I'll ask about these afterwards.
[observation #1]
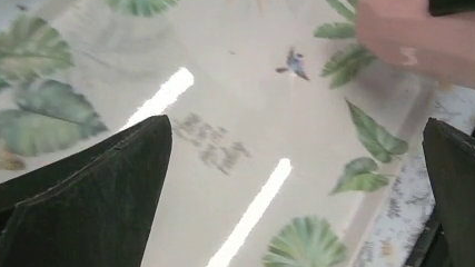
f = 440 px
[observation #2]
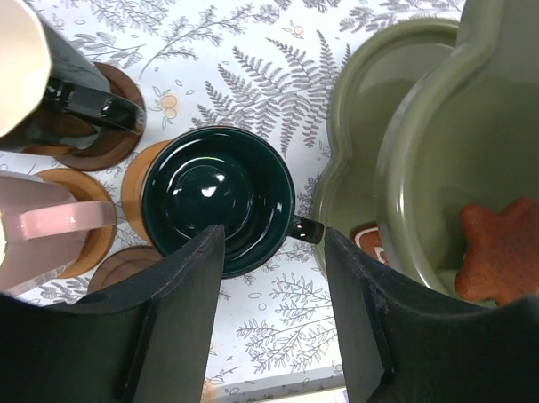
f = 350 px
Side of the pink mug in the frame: left.
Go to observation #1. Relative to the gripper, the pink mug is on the right.
